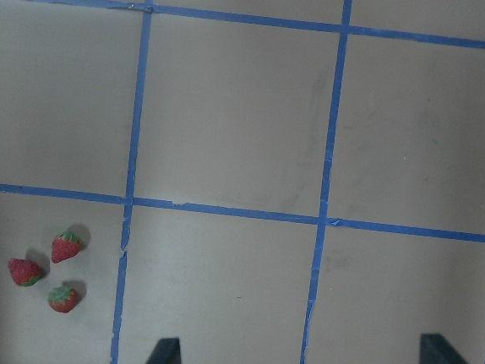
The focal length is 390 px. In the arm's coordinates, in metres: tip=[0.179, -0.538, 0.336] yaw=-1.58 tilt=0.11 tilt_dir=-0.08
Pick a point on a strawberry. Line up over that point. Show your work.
Strawberry: pixel (25, 272)
Spot straight below the gripper: (279, 251)
Error right in the picture ≈ -0.306 m
Error up in the picture ≈ -0.016 m
Picture right, in the arm's axes = (cos(yaw), sin(yaw)) = (cos(-1.58), sin(-1.58)) = (-0.009, -1.000)
Picture up, in the arm's axes = (-sin(yaw), cos(yaw)) = (1.000, -0.009)
Move = error right × picture right + error up × picture up = -0.306 × (-0.009, -1.000) + (-0.016) × (1.000, -0.009) = (-0.013, 0.306) m
New position = tip + move = (0.179, -0.538) + (-0.013, 0.306) = (0.166, -0.232) m
Distance to move = √((-0.013)² + 0.306²) = 0.306 m
Lined up before the move (within 0.02 m)? 0.306 ≥ 0.02, so no
